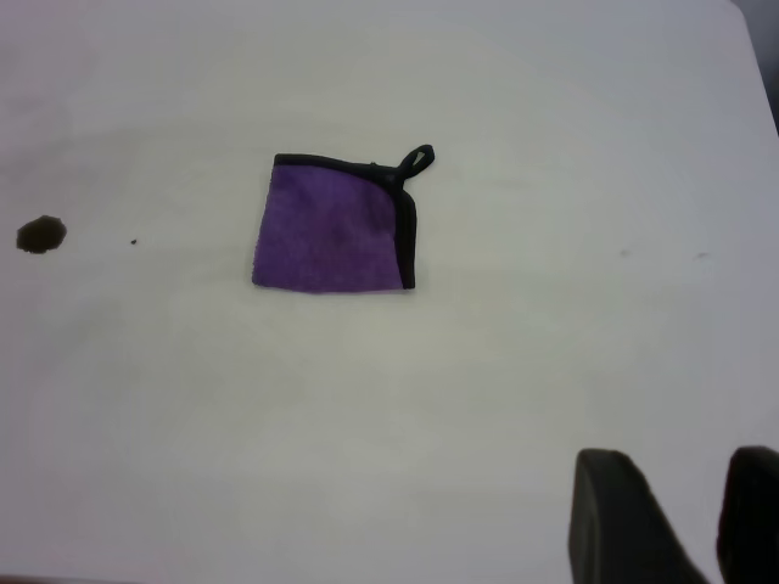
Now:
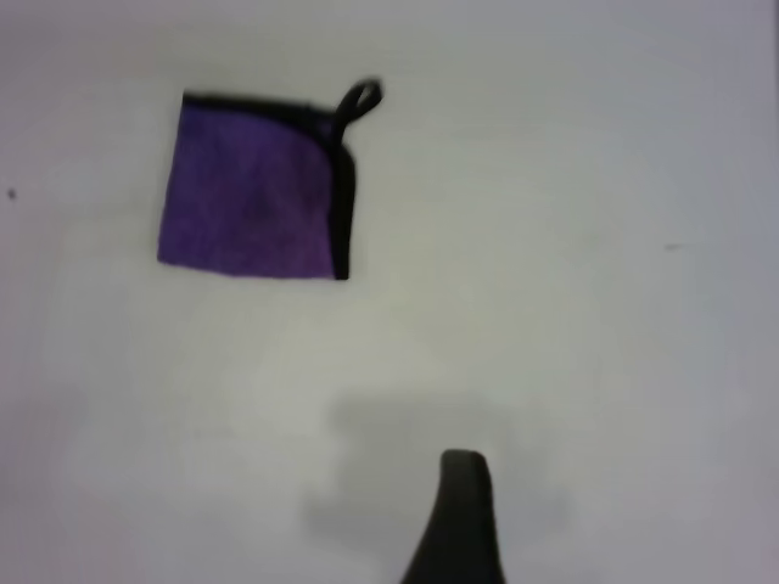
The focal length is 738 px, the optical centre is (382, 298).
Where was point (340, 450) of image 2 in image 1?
[419, 433]
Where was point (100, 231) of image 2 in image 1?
[204, 266]
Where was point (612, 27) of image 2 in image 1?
[621, 102]
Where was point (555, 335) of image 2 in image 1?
[612, 329]
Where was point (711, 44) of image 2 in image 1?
[709, 108]
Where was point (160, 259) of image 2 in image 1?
[254, 284]
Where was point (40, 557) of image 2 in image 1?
[141, 535]
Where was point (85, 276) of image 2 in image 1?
[191, 300]
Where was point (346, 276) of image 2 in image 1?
[412, 288]
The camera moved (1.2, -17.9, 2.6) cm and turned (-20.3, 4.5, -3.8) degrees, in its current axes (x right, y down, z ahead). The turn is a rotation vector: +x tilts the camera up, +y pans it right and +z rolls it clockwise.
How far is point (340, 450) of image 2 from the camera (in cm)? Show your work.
In image 1: (419, 433)
Lens distortion: small
With the camera's turn undone = (419, 433) rotated by (20.3, -4.5, 3.8) degrees = (360, 169)
Shift in y = 169 - 450 = -281 px
Pixels from centre = 169 - 298 = -129 px
Depth = (focal length * move down - pixels from centre * move ahead) / shift = (738 * (-17.9) - (-129) * 2.6) / (-281) = (-13210.2 - (-335.4)) / (-281) = -12874.8 / (-281) = 45.8 cm
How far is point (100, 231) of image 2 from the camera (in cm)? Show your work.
In image 1: (204, 266)
Lens distortion: small
With the camera's turn undone = (204, 266) rotated by (20.3, -4.5, 3.8) degrees = (134, -32)
Shift in y = -32 - 231 = -263 px
Pixels from centre = -32 - 298 = -330 px
Depth = (focal length * move down - pixels from centre * move ahead) / shift = (738 * (-17.9) - (-330) * 2.6) / (-263) = (-13210.2 - (-858)) / (-263) = -12352.2 / (-263) = 47.0 cm
